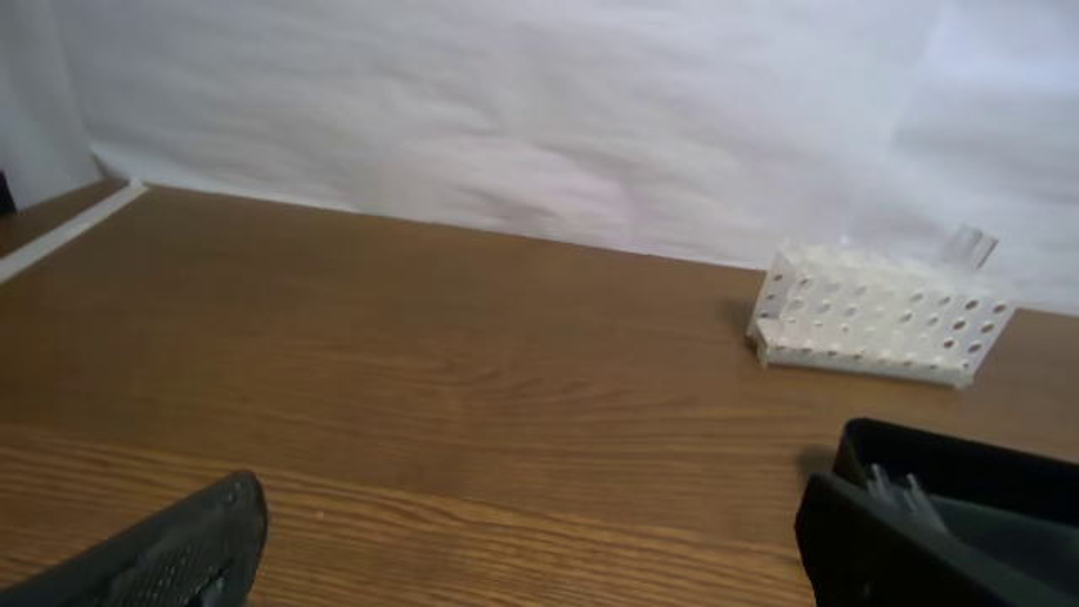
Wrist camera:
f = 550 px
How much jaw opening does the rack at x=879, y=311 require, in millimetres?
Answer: about 97mm
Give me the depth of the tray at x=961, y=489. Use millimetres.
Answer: about 337mm
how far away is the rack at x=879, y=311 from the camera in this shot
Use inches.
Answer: about 17.1in
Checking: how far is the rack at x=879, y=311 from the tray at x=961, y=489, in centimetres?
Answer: about 14.8cm
